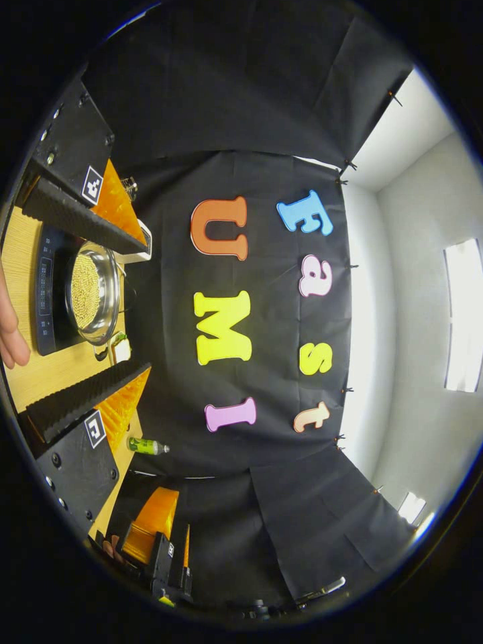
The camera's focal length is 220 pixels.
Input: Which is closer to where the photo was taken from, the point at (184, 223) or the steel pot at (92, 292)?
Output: The steel pot at (92, 292)
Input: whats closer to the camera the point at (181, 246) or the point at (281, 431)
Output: The point at (181, 246)
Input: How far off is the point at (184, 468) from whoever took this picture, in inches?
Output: 36.7 inches
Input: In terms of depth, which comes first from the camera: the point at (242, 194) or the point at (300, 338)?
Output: The point at (242, 194)
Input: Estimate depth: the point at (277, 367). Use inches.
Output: 44.1 inches
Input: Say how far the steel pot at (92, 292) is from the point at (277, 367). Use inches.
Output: 39.6 inches
